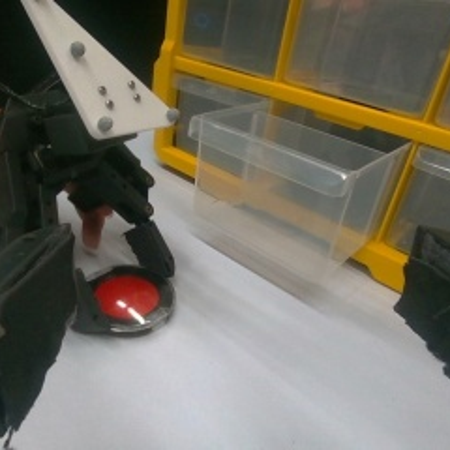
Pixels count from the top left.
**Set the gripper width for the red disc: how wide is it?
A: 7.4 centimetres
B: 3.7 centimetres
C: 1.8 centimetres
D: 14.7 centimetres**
B

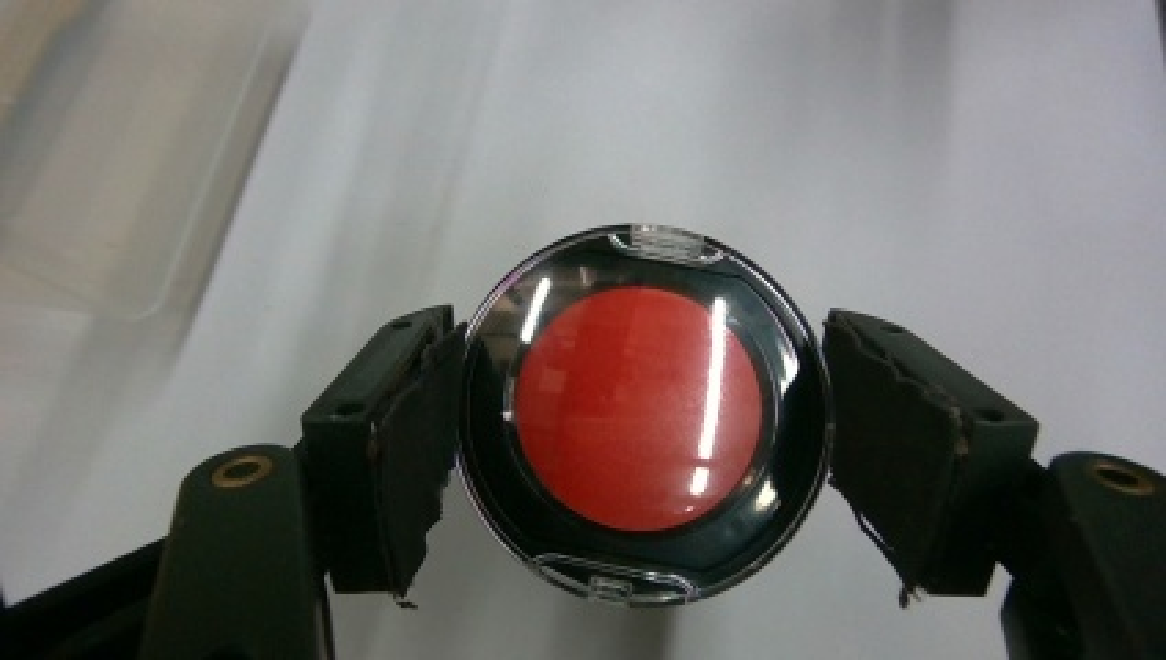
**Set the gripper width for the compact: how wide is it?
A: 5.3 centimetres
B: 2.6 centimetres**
A

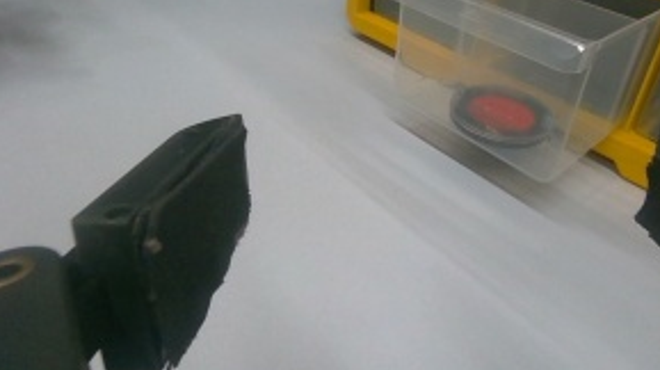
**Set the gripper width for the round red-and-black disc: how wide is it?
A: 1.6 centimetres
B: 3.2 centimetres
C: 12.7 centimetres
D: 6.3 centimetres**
B

